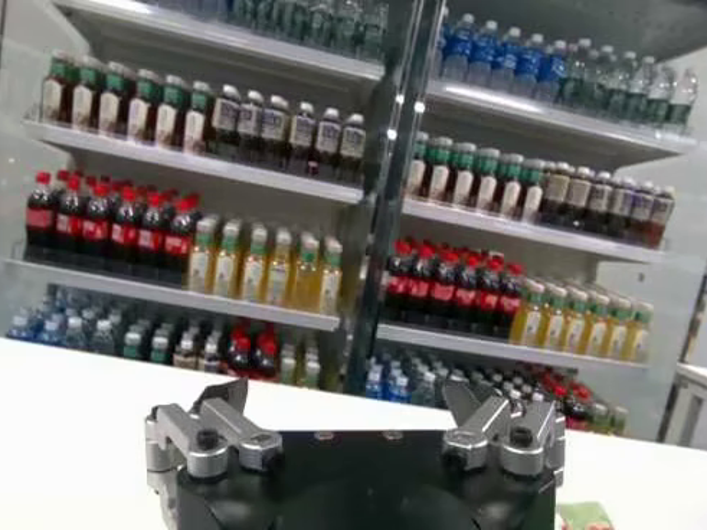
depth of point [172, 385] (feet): 1.7
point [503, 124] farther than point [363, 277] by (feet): 1.2
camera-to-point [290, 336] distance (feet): 5.0
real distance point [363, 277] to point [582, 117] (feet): 2.8
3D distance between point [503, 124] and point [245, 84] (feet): 2.8
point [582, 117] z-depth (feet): 4.9
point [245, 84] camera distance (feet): 5.1
